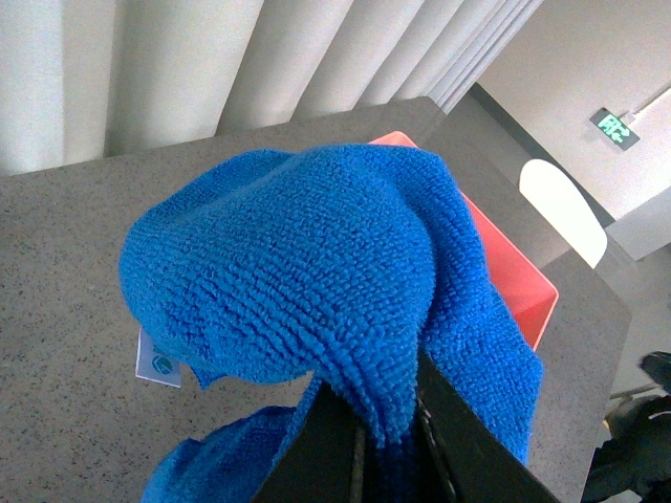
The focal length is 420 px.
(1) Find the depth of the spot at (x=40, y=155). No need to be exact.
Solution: About 40 centimeters.
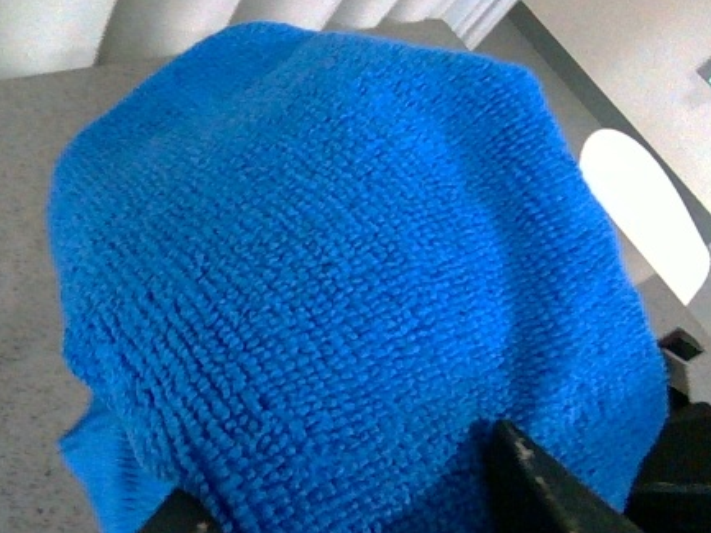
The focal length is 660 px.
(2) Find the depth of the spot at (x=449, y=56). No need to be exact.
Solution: About 13 centimeters.
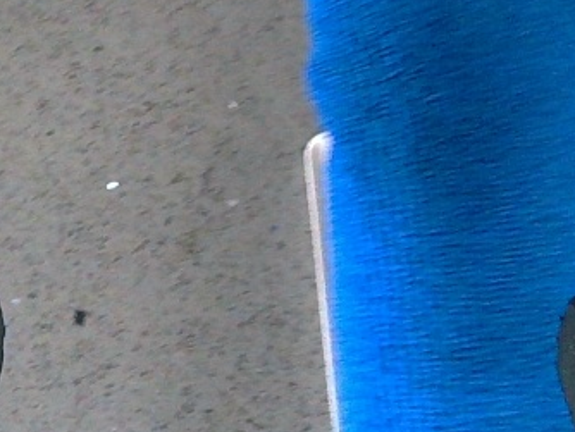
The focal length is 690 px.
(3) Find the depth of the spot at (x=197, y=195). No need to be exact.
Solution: About 31 centimeters.
